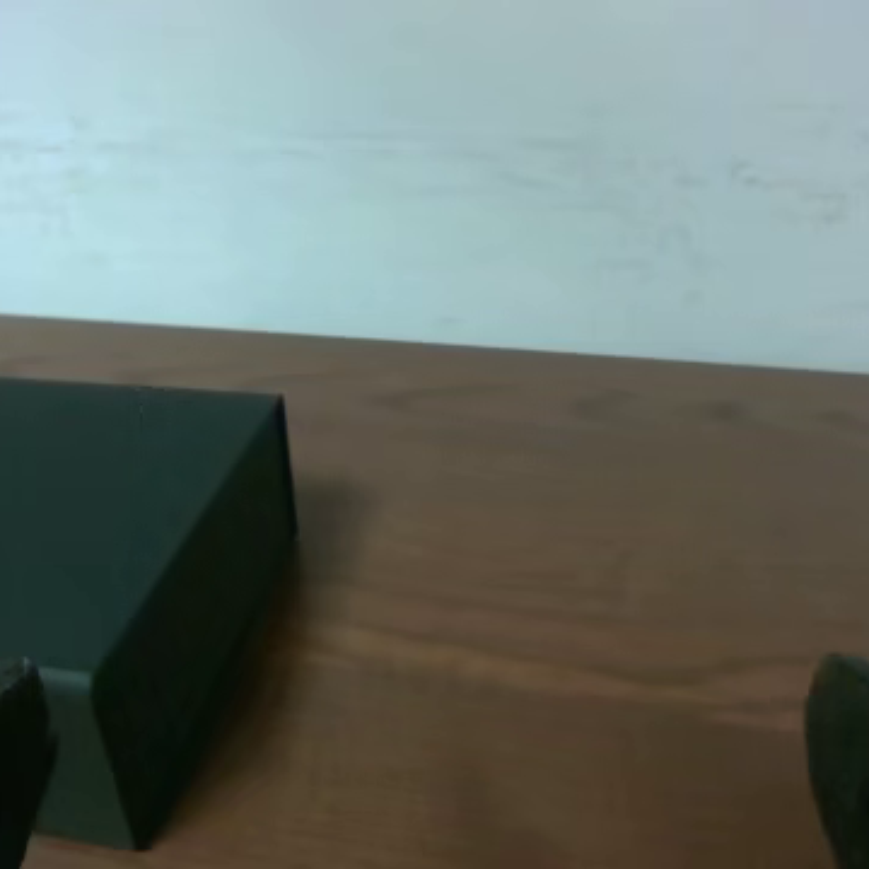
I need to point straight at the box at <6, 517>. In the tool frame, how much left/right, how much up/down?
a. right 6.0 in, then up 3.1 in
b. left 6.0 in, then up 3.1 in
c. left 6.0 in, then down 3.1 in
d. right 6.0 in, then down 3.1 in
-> c. left 6.0 in, then down 3.1 in
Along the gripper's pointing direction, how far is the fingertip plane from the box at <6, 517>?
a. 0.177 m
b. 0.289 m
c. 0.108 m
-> a. 0.177 m
